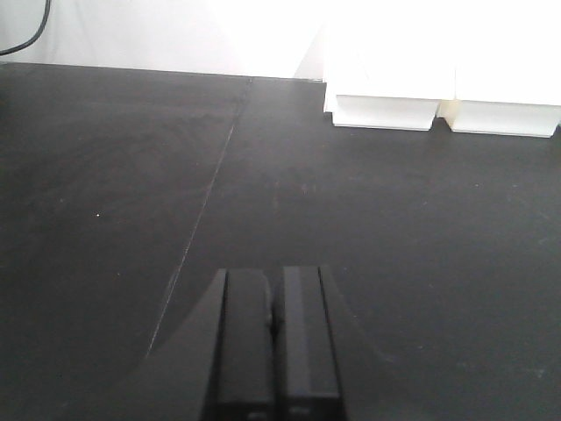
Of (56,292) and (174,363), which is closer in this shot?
(174,363)

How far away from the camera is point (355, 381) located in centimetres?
7.0

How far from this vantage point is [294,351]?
0.081m

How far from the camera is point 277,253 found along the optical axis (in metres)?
0.364

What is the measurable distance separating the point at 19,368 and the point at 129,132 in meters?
0.343

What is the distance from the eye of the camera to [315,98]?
2.227ft

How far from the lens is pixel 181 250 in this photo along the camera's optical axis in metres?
0.363

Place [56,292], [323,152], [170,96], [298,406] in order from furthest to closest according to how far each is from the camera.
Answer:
[170,96] → [323,152] → [56,292] → [298,406]

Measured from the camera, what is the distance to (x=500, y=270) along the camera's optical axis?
35.6cm

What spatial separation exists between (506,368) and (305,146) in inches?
12.85

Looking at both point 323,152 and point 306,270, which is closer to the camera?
point 306,270

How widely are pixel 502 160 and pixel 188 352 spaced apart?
53.6cm

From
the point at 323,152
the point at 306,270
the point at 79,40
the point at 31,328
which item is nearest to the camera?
the point at 306,270

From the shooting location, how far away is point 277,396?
7.5 centimetres

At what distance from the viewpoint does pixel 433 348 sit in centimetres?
28.8

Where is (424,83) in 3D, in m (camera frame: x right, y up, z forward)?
(0.195, 0.137, 0.549)

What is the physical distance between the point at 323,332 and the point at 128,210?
0.355 meters

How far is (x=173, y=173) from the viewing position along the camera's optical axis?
18.52 inches

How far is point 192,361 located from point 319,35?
28.74 inches

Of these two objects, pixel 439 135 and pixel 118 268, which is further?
pixel 439 135

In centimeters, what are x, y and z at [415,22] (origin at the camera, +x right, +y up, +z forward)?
(23.4, 27.4, 70.4)

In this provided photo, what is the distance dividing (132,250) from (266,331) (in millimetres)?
297

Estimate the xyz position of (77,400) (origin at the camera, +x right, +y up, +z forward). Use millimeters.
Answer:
(-111, -120, 250)
